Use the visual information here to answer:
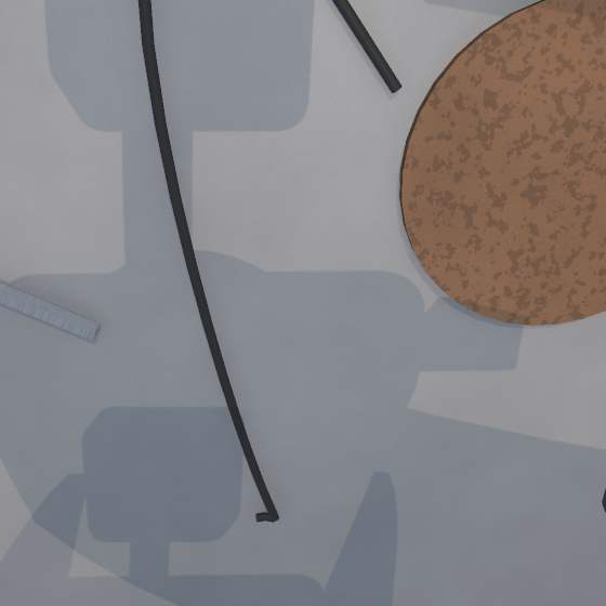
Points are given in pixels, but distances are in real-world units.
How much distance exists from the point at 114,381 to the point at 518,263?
14.6cm

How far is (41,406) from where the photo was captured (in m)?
0.216

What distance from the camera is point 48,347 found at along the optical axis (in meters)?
0.206

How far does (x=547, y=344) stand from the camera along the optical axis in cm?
21.3

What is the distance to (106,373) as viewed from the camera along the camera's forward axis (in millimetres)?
212

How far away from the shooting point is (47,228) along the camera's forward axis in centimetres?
18.8

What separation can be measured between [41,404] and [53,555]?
0.077 metres

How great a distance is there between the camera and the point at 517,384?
220mm

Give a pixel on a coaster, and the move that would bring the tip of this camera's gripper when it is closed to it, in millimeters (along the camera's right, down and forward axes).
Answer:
(515, 168), offset (66, -74, 78)

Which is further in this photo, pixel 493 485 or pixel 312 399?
pixel 493 485

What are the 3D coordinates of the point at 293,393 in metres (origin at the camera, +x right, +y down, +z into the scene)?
(-0.003, 0.033, 0.218)

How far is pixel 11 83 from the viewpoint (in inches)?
6.65

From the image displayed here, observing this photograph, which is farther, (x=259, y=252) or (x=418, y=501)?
(x=418, y=501)

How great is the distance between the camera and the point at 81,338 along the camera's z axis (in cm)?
20.5

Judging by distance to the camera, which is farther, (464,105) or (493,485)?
(493,485)

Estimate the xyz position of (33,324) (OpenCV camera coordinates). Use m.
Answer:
(-0.092, 0.007, 0.202)

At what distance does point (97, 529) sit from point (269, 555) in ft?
0.237

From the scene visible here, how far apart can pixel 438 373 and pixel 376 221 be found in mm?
64
